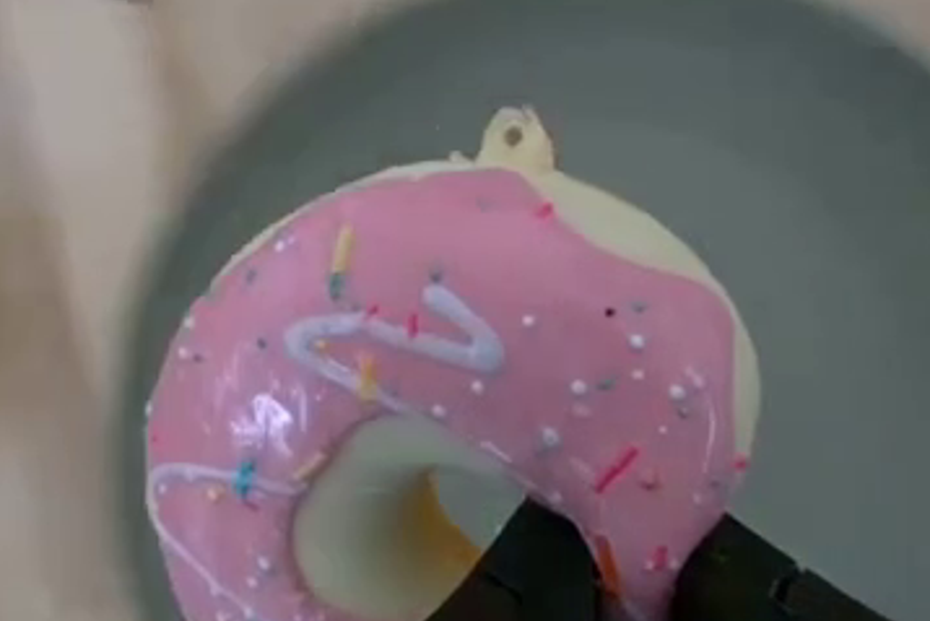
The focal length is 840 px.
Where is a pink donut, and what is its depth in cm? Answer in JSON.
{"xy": [427, 305], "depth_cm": 8.4}
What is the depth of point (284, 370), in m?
0.09
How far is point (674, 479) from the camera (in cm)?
8.0
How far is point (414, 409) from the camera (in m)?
0.09
